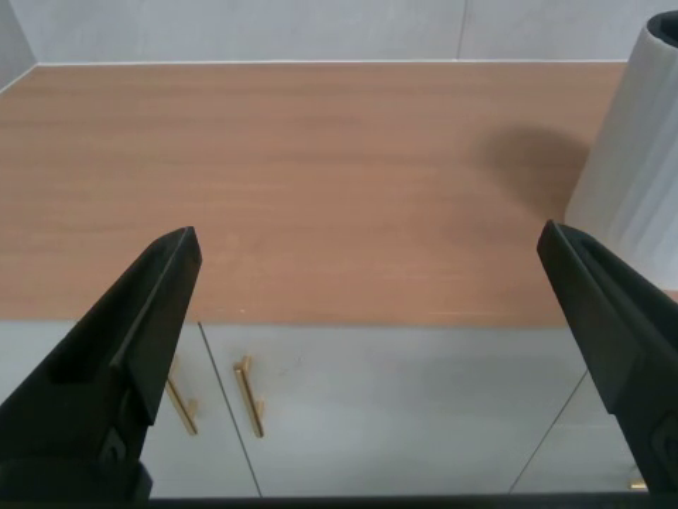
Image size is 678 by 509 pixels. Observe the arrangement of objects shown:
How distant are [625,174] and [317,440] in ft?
1.536

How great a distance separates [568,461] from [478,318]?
0.411 m

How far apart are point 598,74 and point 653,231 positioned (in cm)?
55.0

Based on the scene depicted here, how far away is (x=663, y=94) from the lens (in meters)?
0.324

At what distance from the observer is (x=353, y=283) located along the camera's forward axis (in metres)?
0.425

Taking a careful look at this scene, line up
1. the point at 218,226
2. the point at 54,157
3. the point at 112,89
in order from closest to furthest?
the point at 218,226 → the point at 54,157 → the point at 112,89

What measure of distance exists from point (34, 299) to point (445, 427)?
0.471 metres

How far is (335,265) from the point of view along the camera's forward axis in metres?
0.442

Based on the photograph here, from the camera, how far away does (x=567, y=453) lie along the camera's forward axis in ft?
2.055

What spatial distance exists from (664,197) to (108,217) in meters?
0.529

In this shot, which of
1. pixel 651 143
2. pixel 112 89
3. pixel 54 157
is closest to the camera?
pixel 651 143

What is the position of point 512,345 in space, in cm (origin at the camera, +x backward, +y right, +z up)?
(-41.3, 15.7, -8.3)

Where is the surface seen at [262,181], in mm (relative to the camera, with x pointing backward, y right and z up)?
(-547, -93, 87)

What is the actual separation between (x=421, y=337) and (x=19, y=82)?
82.5cm

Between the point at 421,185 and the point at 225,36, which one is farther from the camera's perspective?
the point at 225,36

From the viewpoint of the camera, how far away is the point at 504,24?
2.549 feet

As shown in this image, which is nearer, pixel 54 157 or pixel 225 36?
pixel 54 157

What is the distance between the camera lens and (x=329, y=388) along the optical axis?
485 millimetres

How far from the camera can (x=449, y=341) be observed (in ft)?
1.343

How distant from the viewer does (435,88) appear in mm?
744

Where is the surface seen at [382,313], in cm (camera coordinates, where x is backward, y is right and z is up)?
(-40.0, 3.7, -5.1)

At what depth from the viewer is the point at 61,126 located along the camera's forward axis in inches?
25.98
